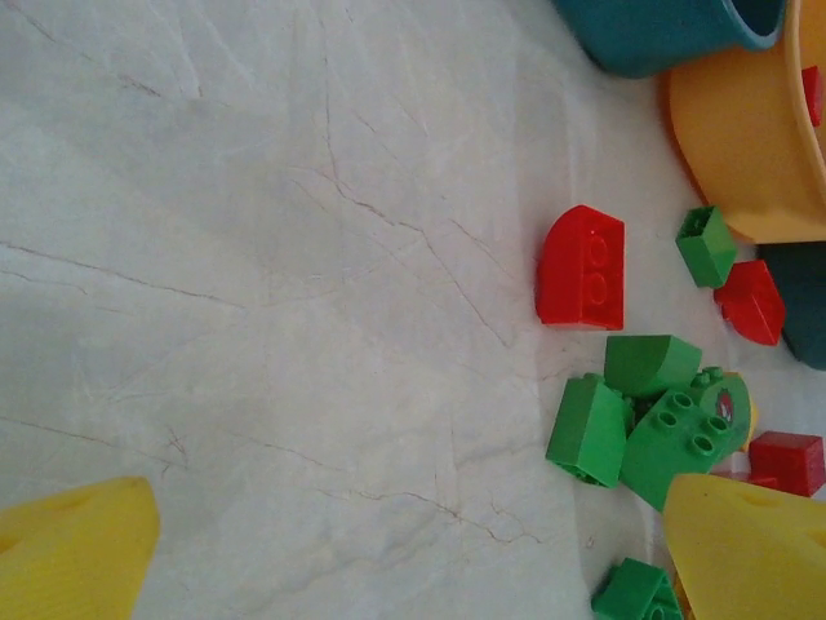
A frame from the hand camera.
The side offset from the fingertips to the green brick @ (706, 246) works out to 17.3cm right.
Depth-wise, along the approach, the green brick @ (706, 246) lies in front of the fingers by 20.8cm.
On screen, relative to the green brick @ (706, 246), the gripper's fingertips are lower.
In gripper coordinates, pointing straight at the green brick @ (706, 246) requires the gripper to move down.
